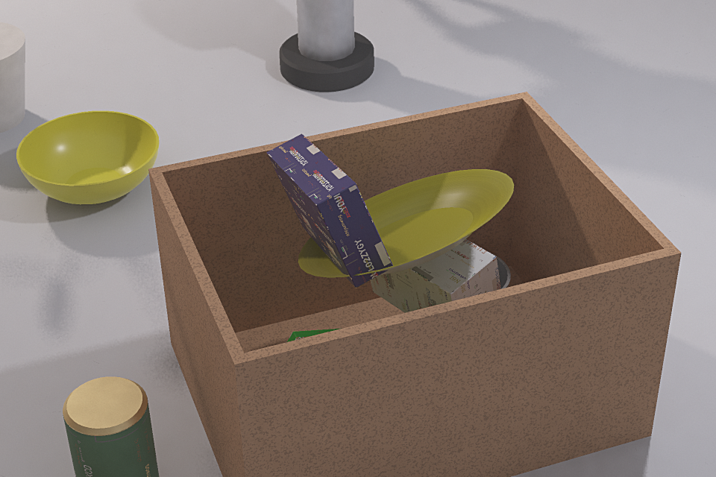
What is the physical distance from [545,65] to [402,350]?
2.889 ft

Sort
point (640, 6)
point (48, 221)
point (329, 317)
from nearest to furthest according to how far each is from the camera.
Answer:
point (329, 317) < point (48, 221) < point (640, 6)

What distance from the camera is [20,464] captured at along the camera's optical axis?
1238 mm

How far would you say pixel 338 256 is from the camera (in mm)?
1132

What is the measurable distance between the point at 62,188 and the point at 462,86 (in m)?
0.587

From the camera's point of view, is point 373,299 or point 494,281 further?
point 373,299

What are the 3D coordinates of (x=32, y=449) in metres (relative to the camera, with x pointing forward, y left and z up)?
(1.254, 0.312, -0.203)

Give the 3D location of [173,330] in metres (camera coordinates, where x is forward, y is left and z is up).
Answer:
(1.334, 0.188, -0.094)

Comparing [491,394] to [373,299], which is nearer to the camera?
[491,394]

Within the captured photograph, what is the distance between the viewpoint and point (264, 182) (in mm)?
1290

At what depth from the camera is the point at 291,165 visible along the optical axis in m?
1.188

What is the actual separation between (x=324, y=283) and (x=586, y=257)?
11.16 inches

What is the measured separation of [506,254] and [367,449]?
0.404m

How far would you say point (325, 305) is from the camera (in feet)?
4.620

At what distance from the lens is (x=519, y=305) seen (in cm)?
109.3

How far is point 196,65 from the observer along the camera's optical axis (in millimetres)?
1869

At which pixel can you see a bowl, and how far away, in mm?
(89,156), 1658 mm

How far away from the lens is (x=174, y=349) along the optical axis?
1.356m
